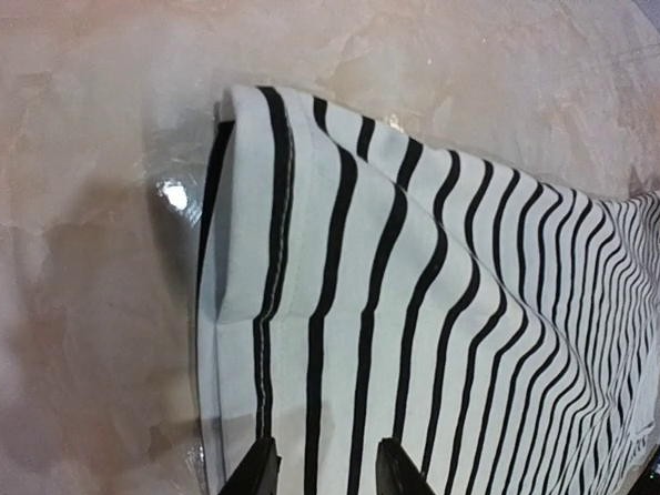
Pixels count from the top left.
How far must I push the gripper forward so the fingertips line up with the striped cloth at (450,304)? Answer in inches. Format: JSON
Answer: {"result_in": 2.4}
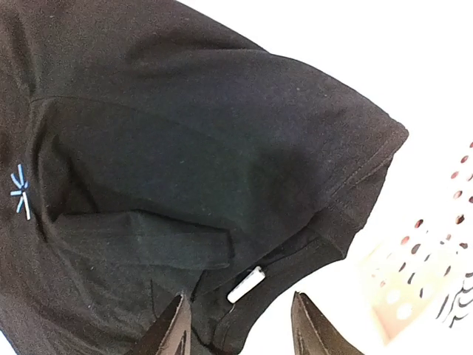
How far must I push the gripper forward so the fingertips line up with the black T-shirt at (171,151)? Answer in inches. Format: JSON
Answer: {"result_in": 3.6}
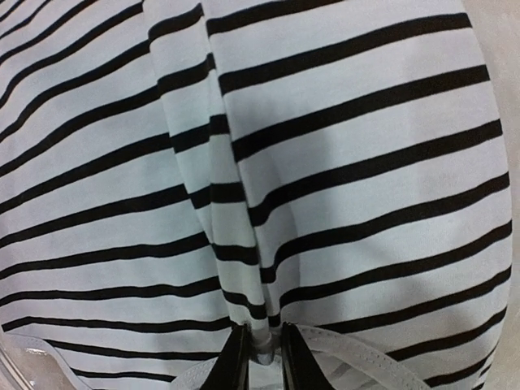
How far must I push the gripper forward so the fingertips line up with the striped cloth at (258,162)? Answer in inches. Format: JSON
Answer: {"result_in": 0.7}
